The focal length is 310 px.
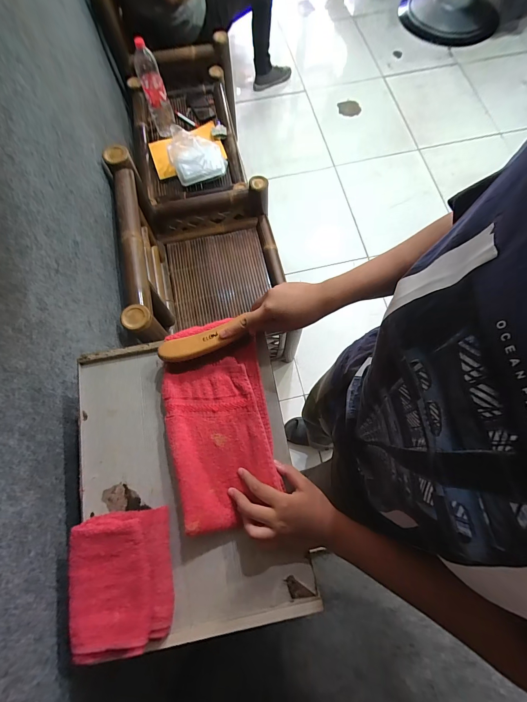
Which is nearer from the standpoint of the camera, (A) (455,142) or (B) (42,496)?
(B) (42,496)

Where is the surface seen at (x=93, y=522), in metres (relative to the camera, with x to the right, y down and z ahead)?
(-0.220, 0.222, 0.404)

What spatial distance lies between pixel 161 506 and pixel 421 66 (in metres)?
2.386

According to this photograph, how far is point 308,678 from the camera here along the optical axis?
601 mm

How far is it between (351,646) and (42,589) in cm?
62.5

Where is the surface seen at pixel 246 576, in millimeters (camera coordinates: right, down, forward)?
(-23, 298, 413)

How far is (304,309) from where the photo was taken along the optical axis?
43.3cm

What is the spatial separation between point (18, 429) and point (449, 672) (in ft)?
2.570

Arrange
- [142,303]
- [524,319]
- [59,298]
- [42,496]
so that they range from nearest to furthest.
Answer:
[524,319]
[42,496]
[59,298]
[142,303]

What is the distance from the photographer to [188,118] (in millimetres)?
1298

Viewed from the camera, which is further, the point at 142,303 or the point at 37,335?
the point at 142,303

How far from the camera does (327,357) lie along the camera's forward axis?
141.0 cm

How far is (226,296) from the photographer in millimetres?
1191

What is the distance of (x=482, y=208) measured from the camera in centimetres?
22.3

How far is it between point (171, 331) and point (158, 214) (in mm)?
418

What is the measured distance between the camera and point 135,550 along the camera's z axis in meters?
0.387

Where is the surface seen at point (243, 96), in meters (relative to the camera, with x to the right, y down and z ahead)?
(-0.107, -1.373, 1.688)

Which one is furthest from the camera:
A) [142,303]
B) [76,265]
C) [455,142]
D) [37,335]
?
[455,142]

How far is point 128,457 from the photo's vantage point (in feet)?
1.484

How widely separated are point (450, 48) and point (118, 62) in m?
1.686

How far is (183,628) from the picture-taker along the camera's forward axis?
0.393 m

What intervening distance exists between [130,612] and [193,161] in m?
1.262

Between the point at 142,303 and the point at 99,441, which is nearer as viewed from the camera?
the point at 99,441
